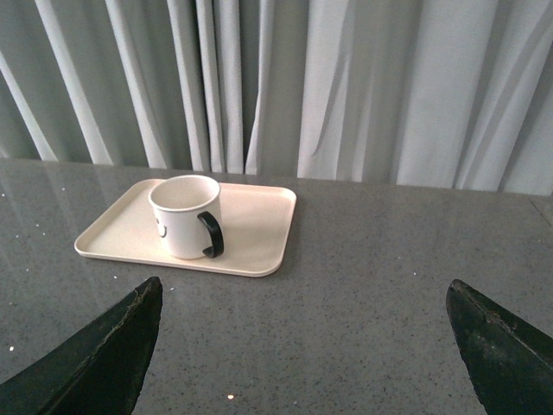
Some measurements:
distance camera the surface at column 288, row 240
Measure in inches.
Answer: approximately 20.0 inches
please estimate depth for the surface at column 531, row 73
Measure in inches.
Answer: approximately 19.1 inches
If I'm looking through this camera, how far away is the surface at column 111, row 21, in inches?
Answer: approximately 22.8 inches
